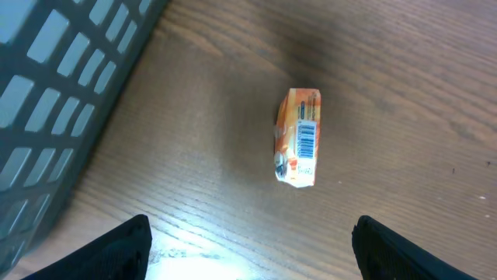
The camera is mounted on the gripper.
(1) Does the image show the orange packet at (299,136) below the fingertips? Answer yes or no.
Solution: No.
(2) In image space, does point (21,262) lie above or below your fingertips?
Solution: Point (21,262) appears below the fingertips in the camera image.
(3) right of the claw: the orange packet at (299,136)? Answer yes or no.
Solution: yes
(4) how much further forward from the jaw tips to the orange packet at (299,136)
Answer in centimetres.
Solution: 10.4cm or so.
